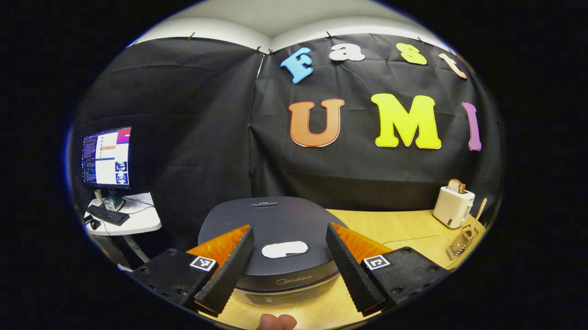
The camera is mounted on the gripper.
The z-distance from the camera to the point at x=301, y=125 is 74 centimetres.
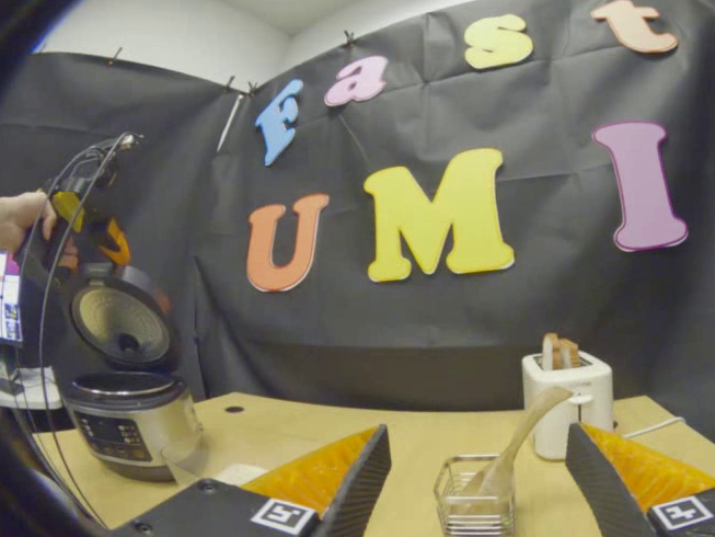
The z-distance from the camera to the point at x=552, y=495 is 31 centimetres.
